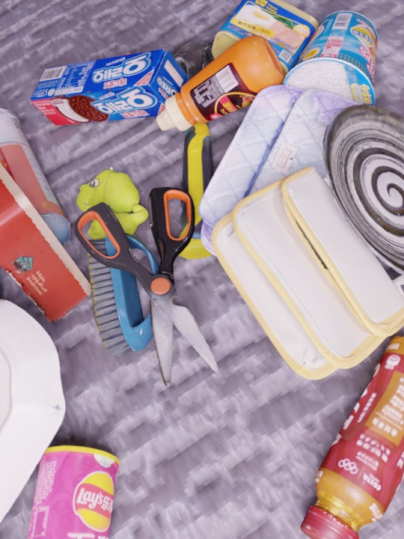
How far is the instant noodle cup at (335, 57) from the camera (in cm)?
74.5
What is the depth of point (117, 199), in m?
0.770
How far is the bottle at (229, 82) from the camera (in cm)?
75.5
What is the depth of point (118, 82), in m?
0.819
